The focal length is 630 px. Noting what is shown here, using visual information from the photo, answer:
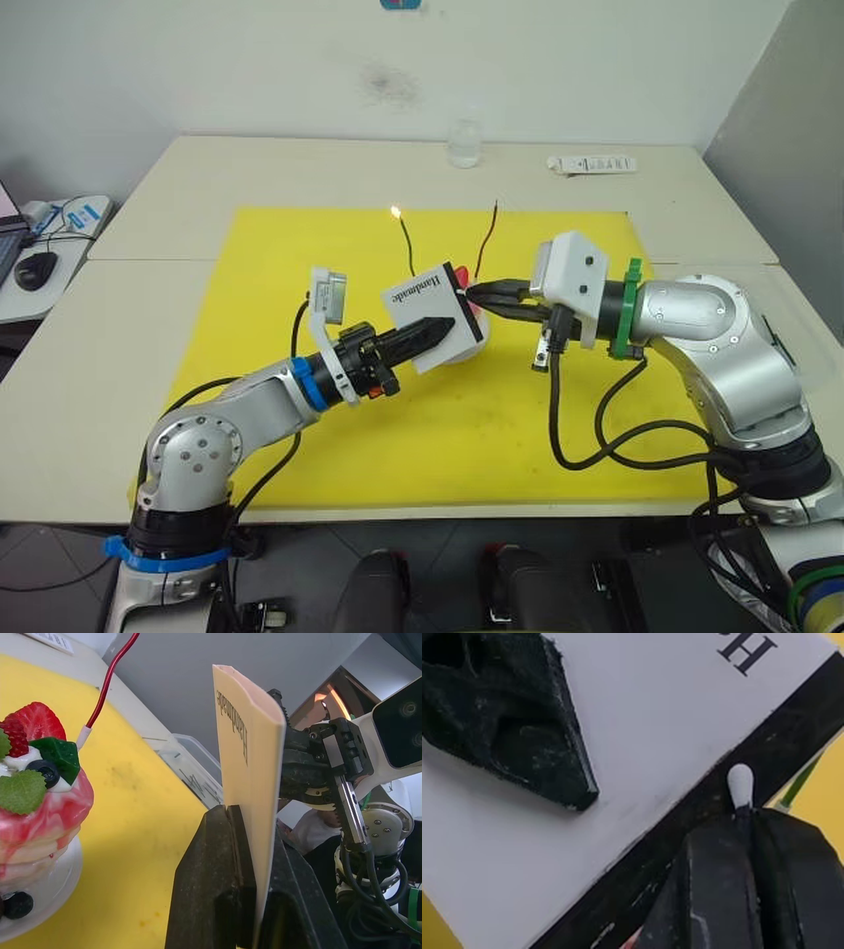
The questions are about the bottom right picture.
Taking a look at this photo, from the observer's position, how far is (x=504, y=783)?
0.388ft

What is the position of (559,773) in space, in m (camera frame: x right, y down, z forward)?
(-0.013, -0.003, 0.114)

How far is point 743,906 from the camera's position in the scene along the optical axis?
0.232 ft

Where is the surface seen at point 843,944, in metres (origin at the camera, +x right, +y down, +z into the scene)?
(0.022, 0.016, 0.065)

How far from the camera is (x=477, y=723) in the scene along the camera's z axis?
0.12 metres

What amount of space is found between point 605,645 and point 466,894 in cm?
5.3

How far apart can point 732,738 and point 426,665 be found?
58 mm

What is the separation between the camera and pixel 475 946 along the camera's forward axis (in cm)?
11.4

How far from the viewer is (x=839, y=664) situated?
111mm

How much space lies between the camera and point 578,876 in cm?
11.3

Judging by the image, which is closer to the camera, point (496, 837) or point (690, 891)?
point (690, 891)

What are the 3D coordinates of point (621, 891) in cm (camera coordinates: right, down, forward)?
(-0.2, 1.8, 11.2)

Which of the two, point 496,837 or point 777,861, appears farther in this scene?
point 496,837

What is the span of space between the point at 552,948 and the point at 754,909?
0.05 metres

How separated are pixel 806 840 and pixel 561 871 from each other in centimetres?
4.7

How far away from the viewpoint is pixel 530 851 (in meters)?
0.12

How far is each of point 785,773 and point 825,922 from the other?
48mm

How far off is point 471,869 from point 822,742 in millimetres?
68

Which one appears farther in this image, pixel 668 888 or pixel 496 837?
pixel 496 837

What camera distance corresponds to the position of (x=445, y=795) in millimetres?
121

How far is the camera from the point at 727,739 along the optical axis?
112mm
